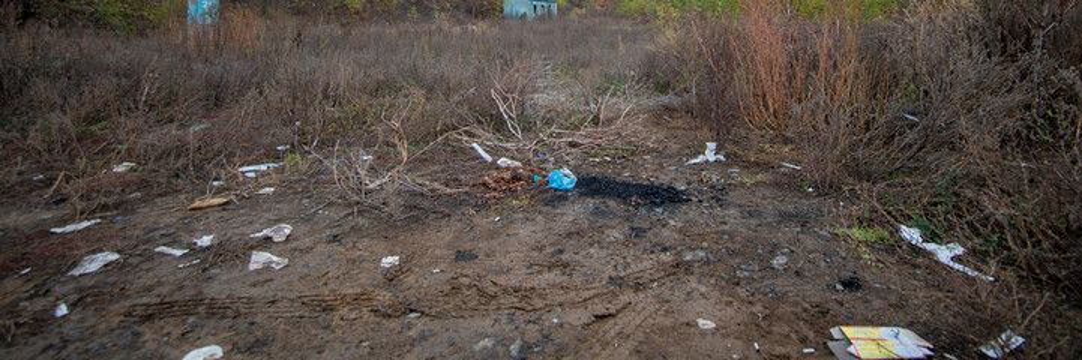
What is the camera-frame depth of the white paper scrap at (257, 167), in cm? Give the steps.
Edge pixels: (237, 170), (282, 165)
Real size across the line of sight ≈ 34.3 cm
Size in the image = √((282 - 237)² + (170 - 165)²) = 45 px
Focal length ≈ 550 px
Distance from the camera = focal length · real size / size in the image = 550 · 34.3 / 45 = 419.2 cm
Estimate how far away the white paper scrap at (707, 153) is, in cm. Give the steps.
Edge pixels: (685, 163), (726, 159)
Real size across the line of sight ≈ 32.2 cm
Size in the image = √((726 - 685)² + (163 - 159)²) = 41 px
Distance from the camera = focal length · real size / size in the image = 550 · 32.2 / 41 = 432.0 cm
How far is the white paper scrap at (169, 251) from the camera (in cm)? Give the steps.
Edge pixels: (154, 248), (188, 252)
Real size across the line of sight ≈ 17.5 cm
Size in the image = √((188 - 154)² + (252 - 248)²) = 34 px
Distance from the camera = focal length · real size / size in the image = 550 · 17.5 / 34 = 283.1 cm
